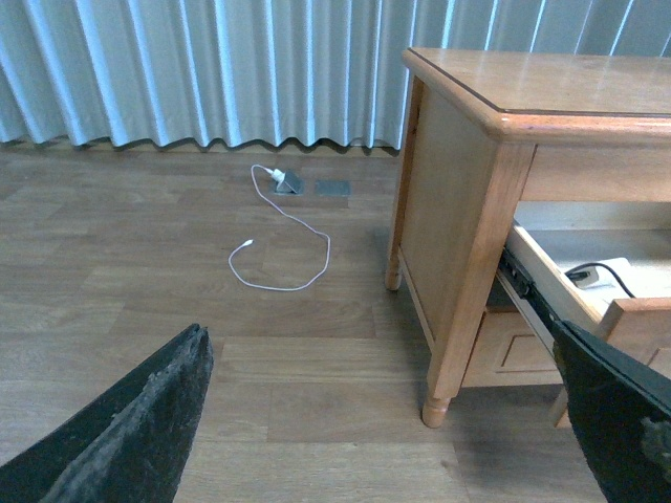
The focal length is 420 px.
What is the distance between the camera and the surface at (25,99) in m?
=> The camera is 1.58m from the surface at (25,99).
Please report the distance between the lens and the charger at (598,275). Report lengths in m.
=> Roughly 0.51m from the viewpoint.
I'm wondering how far the surface at (98,90) is from the charger at (598,275). Report lengths in m.
=> ~1.76m
